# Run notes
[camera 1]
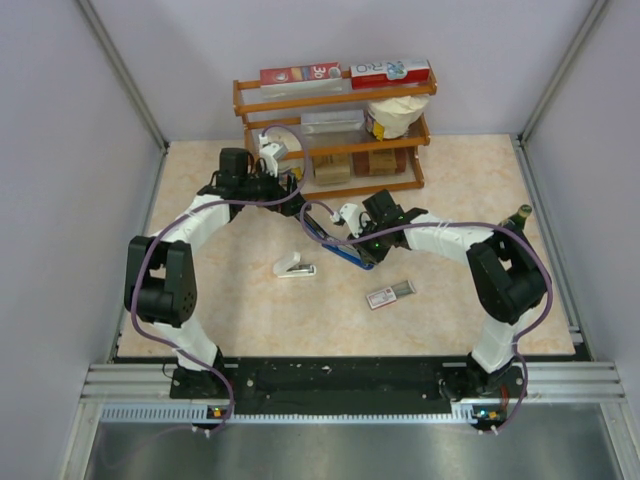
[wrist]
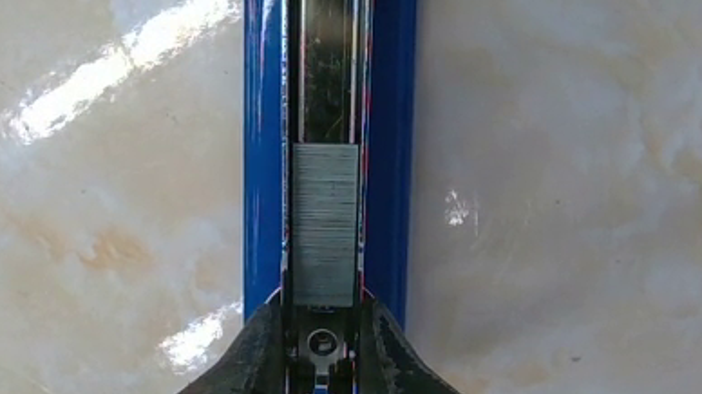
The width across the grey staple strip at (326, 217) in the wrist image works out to 1.2 cm.
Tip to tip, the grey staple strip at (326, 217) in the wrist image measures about 3.2 cm.
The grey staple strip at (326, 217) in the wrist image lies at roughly 13.5 cm from the camera.
